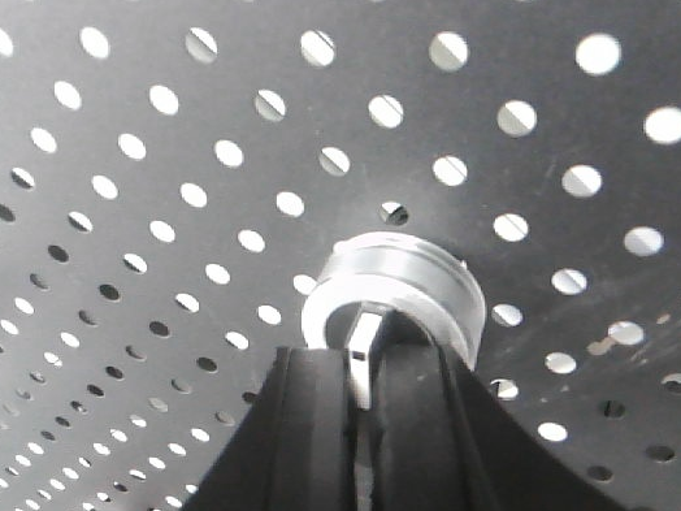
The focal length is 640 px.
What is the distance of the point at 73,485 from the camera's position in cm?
27.4

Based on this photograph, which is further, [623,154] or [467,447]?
[623,154]

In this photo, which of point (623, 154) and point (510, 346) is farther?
point (510, 346)

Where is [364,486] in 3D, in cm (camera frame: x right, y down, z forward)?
(0.6, 5.6, 16.1)

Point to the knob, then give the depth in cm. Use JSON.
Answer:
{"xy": [391, 282], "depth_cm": 12.7}

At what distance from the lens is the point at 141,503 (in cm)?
25.3

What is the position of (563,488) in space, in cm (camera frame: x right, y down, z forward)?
(2.4, 2.5, 7.1)

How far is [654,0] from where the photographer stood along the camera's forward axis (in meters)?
0.106

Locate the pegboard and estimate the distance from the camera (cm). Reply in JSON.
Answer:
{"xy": [572, 126], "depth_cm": 11.9}

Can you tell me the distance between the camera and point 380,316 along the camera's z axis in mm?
118

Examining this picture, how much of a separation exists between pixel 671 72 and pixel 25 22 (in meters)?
0.134

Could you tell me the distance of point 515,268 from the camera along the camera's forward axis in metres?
0.145

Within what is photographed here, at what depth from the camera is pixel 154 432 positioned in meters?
0.229

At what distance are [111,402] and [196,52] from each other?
0.459 feet

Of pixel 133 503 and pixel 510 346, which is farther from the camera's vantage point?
pixel 133 503

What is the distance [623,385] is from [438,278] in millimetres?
54

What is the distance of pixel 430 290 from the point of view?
0.129 meters

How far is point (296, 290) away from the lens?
167 mm

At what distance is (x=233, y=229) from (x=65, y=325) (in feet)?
0.267
